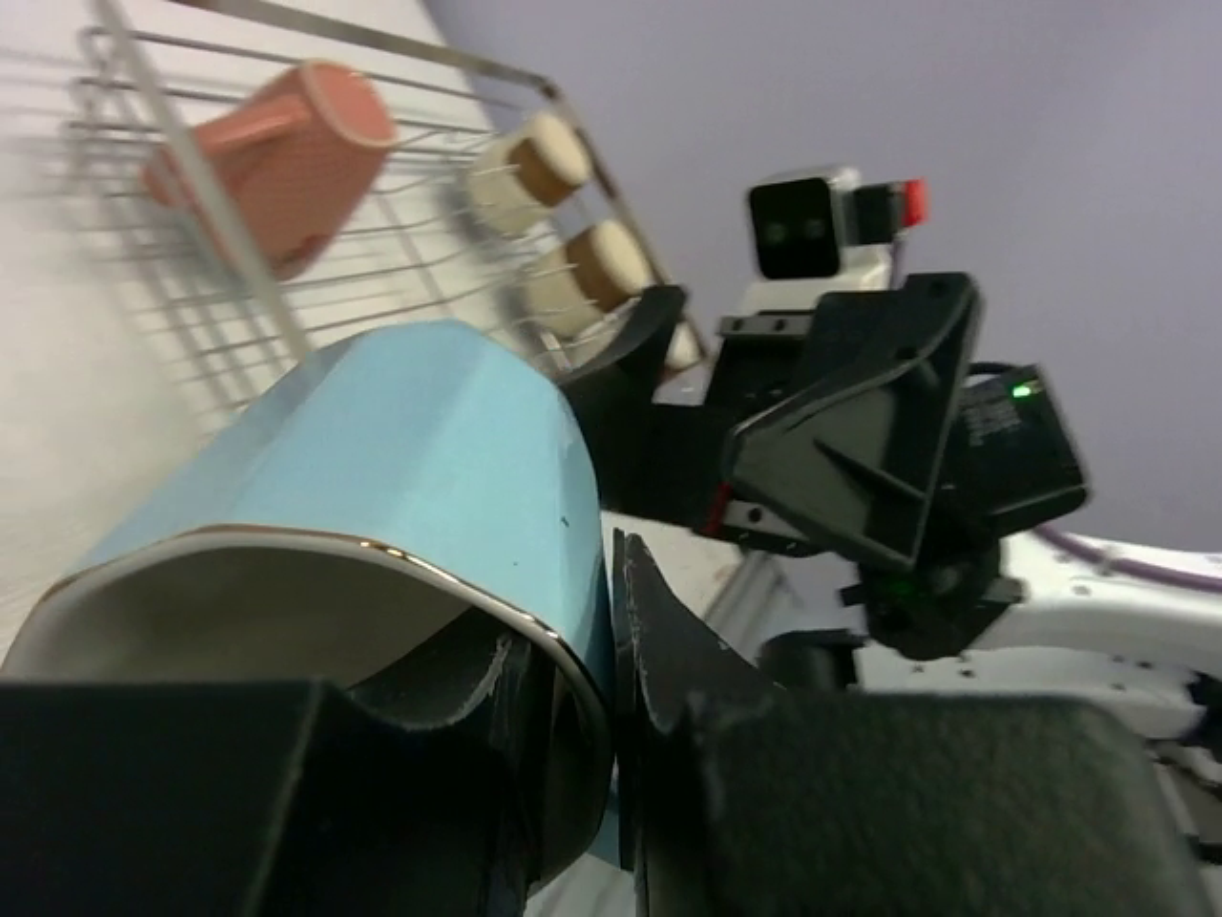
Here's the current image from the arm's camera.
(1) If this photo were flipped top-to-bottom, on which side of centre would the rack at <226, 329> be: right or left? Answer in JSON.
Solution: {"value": "left"}
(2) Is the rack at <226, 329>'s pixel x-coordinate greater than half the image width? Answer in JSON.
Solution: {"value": "no"}
